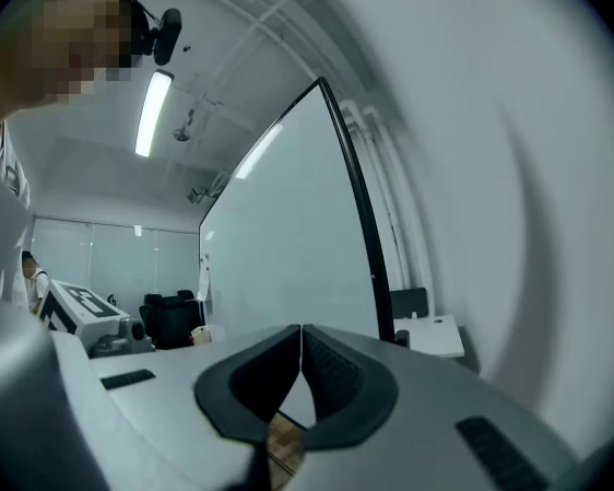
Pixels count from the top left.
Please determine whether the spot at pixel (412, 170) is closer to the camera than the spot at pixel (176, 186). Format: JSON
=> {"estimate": true}
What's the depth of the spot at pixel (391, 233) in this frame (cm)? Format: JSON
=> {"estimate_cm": 132.8}
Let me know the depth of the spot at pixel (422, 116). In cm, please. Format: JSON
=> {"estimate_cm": 103.3}
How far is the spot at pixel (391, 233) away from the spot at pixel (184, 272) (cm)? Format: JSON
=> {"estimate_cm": 308.6}
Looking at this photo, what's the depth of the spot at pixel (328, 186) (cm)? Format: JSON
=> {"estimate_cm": 32.1}
